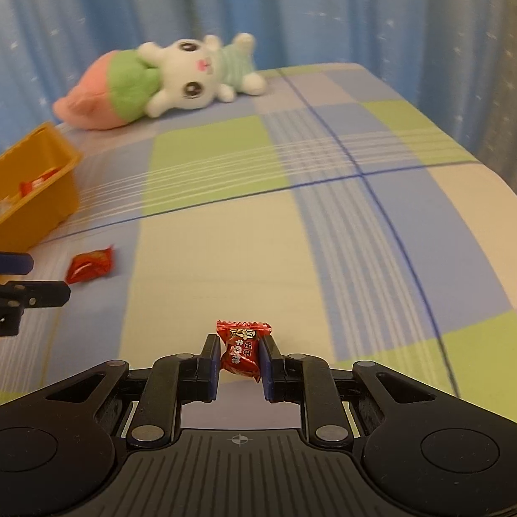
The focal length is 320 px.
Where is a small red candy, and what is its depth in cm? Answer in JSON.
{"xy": [241, 348], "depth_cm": 14.4}
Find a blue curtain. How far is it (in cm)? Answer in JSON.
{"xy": [282, 14], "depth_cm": 49.9}
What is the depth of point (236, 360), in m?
0.141
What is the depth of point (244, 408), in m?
0.173
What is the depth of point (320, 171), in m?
0.296
